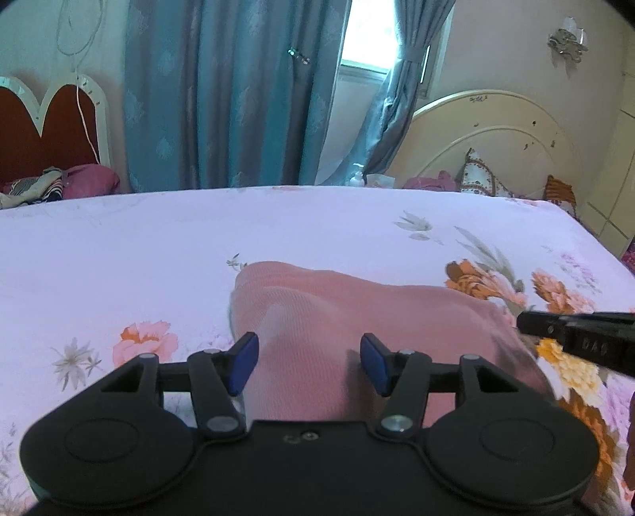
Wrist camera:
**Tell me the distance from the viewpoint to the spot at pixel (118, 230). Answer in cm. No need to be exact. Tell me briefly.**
Approximately 31 cm.

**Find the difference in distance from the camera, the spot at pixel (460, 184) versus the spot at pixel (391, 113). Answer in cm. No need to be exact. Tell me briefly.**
Approximately 20 cm.

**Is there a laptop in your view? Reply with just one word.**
No

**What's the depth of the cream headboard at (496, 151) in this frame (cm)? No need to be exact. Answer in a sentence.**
That's 129 cm.

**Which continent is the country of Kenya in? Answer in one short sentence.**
Kenya is in Africa.

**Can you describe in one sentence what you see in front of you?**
My black gripper is in front of a piece of pink cloth, with curtains, a window and headboards in the background.

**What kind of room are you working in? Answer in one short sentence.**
I am in a bedroom.

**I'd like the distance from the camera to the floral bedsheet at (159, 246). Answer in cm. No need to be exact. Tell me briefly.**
Estimated at 29 cm.

